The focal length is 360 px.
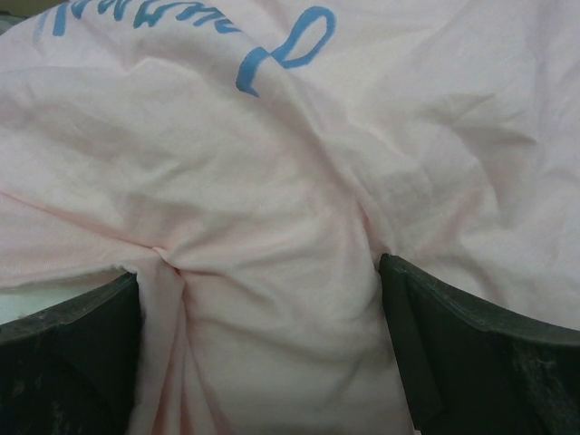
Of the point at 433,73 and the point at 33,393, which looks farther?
the point at 433,73

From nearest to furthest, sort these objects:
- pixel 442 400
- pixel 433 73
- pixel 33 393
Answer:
pixel 33 393
pixel 442 400
pixel 433 73

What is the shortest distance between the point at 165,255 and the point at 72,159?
5.2 centimetres

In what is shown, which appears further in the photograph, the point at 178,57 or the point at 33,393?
the point at 178,57

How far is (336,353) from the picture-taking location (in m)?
0.121

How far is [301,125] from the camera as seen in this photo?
13.3cm

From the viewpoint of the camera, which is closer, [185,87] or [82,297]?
[82,297]

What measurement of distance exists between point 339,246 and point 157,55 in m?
0.105

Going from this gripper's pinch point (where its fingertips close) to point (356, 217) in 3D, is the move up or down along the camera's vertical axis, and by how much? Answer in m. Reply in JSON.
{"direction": "up", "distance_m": 0.021}

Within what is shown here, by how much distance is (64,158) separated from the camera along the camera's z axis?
134 millimetres

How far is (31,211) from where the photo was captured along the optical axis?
0.128 metres

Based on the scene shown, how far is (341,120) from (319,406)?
103 millimetres

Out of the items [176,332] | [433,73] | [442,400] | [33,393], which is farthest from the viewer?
[433,73]

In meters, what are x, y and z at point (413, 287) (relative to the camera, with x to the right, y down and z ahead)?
(0.037, 0.021, 0.110)

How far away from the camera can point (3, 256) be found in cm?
12.4

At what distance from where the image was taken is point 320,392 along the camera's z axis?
0.393 feet

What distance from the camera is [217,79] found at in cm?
13.9

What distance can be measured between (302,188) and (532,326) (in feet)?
0.269

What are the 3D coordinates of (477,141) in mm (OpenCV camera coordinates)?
(73, -31, 139)

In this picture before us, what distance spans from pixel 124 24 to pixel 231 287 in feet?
0.390

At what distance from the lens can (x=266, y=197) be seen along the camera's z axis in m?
0.130

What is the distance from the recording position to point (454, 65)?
14.8 cm

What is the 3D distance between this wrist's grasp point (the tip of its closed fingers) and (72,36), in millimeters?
137

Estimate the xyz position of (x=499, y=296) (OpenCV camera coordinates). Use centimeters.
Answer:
(7.4, 2.7, 12.6)

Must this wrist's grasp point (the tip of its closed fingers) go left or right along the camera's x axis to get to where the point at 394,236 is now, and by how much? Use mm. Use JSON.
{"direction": "right", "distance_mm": 43}

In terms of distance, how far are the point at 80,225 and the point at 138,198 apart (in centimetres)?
2.4

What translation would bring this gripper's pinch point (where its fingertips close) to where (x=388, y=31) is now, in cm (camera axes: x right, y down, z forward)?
(4.8, -10.4, 0.8)
